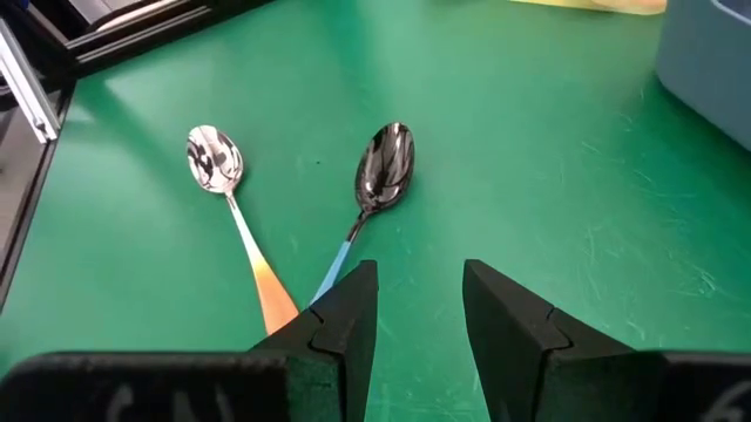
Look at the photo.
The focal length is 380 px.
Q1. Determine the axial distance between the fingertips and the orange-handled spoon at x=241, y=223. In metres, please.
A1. 0.168

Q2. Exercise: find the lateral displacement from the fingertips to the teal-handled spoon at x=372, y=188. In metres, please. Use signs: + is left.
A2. 0.016

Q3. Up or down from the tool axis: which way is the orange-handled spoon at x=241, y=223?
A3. down

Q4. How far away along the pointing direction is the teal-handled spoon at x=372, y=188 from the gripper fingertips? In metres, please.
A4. 0.151

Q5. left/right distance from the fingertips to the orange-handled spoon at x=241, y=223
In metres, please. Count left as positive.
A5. 0.115

